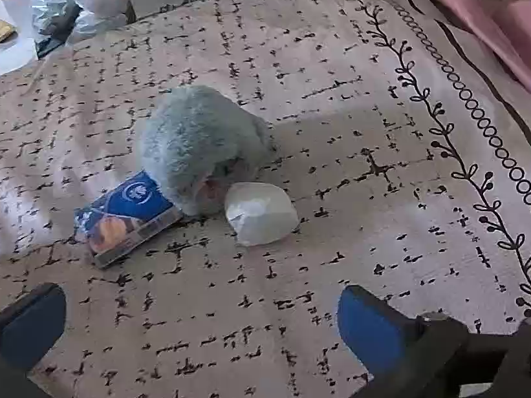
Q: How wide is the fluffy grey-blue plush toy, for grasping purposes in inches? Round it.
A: 3
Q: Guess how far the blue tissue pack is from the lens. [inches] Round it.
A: 14
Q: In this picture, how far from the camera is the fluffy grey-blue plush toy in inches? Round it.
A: 12
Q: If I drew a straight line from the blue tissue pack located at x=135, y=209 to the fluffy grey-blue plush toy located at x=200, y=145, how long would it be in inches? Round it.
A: 3
